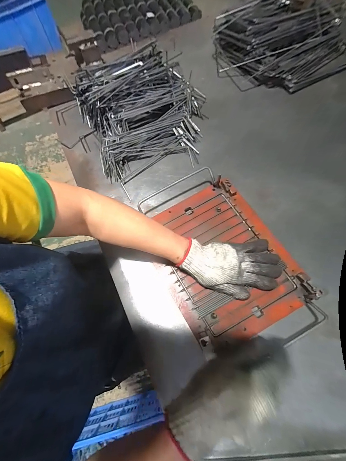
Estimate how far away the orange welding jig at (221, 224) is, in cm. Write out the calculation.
Endpoints: (193, 171), (289, 345)
True span ≈ 40.6 cm
Span in pixels = √((289 - 193)² + (345 - 171)²) = 199 px
Focal length ≈ 190 px
Depth = focal length × true span / span in pixels = 190 × 40.6 / 199 = 38.8 cm
